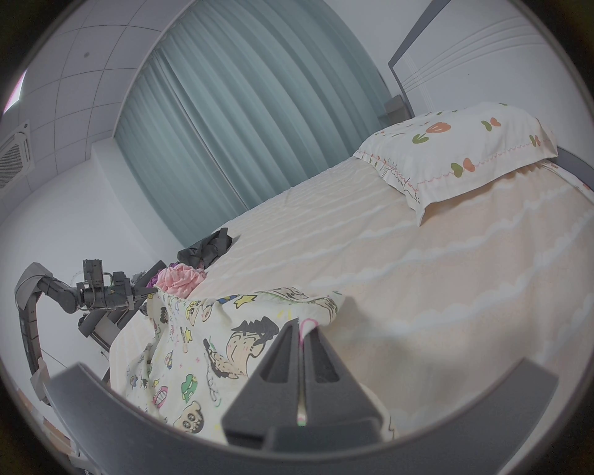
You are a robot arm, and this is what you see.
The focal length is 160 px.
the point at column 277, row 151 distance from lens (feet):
4
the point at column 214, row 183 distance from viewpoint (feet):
5
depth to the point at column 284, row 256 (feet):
1
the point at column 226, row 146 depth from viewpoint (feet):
4
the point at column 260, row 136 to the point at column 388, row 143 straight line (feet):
4
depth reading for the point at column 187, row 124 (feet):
4
